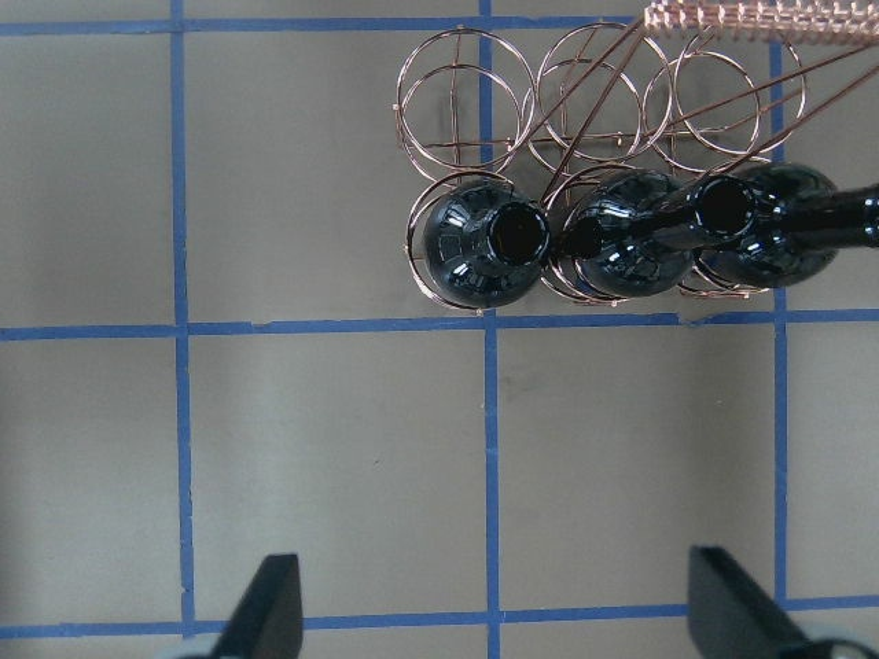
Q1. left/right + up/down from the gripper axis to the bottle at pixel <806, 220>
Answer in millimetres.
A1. 167 millimetres right / 98 millimetres up

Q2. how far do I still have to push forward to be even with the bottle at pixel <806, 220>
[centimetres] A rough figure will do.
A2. 16 centimetres

